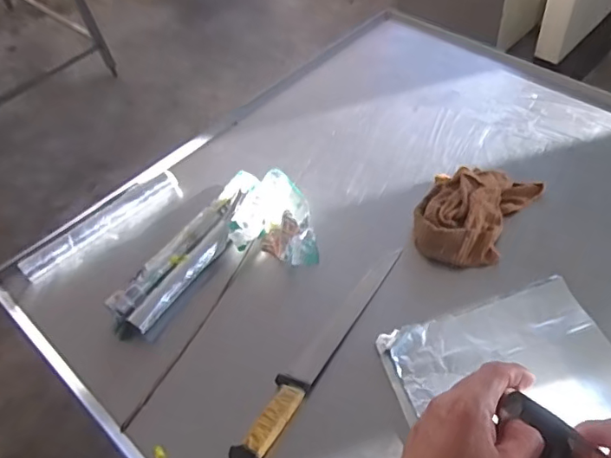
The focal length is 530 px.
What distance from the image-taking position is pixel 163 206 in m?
1.015

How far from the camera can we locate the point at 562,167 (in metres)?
0.948

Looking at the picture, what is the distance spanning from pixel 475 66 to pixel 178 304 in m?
0.822

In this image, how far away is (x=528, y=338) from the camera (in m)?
0.734

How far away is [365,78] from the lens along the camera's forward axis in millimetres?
1185

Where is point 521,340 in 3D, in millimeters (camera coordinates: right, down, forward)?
(314, 164, 732)

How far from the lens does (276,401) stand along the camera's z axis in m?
0.701

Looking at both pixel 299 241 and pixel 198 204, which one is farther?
pixel 198 204

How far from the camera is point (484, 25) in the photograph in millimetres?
2563

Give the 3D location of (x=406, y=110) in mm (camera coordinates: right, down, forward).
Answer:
(214, -241, 1113)

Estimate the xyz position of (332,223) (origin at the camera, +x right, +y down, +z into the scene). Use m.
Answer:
(0.050, -0.005, 0.929)

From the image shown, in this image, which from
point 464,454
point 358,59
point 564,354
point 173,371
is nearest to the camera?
point 464,454

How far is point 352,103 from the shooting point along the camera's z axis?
114.9 cm

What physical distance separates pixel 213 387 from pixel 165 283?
0.651 feet

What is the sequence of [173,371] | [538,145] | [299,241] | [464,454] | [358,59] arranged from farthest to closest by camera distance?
[358,59] > [538,145] > [299,241] > [173,371] > [464,454]

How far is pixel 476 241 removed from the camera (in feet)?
2.765

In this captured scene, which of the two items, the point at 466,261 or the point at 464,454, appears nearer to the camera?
the point at 464,454

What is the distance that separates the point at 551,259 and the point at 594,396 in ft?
0.821

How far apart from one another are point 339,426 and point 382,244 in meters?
0.317

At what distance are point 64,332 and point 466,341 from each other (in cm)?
63.3

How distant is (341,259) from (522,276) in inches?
11.55

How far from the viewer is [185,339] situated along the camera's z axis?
2.660 ft

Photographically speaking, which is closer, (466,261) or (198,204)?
(466,261)
